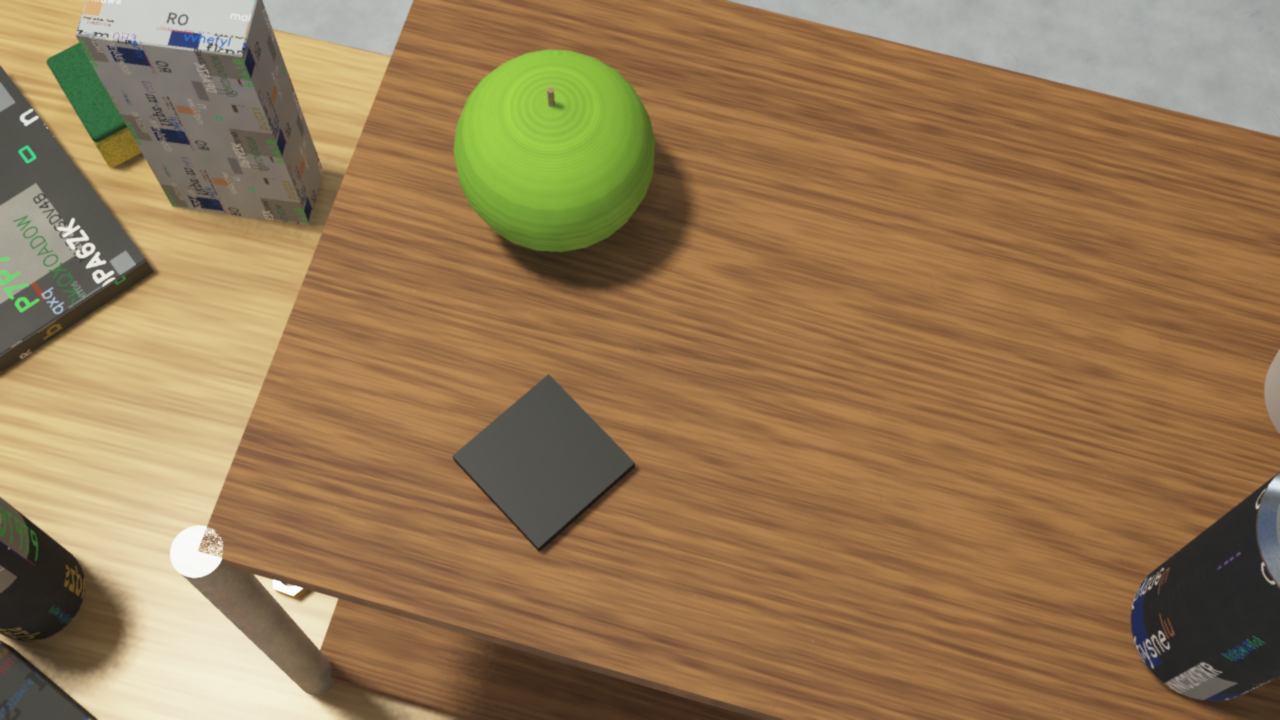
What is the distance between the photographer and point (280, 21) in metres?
1.846

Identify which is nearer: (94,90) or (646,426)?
(646,426)

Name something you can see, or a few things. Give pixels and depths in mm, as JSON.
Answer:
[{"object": "box", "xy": [207, 103], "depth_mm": 813}]

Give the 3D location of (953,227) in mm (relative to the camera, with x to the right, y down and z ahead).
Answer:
(126, -53, 653)

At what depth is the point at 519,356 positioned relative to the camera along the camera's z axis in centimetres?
63.1

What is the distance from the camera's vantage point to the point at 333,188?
943mm

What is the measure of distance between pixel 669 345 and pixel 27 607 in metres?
0.373

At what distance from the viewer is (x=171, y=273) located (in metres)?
0.922

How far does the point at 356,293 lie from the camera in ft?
2.098

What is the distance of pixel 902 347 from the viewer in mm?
634

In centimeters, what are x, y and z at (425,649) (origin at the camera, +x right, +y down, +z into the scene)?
(-11.0, 14.9, 83.3)

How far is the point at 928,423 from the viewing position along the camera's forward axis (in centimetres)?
62.3

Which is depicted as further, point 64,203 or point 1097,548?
point 64,203

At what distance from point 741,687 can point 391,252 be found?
0.219 metres

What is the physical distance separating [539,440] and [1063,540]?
20.0cm

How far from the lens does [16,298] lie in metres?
0.898

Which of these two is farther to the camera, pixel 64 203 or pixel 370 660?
pixel 64 203

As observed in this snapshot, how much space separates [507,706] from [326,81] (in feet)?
1.284
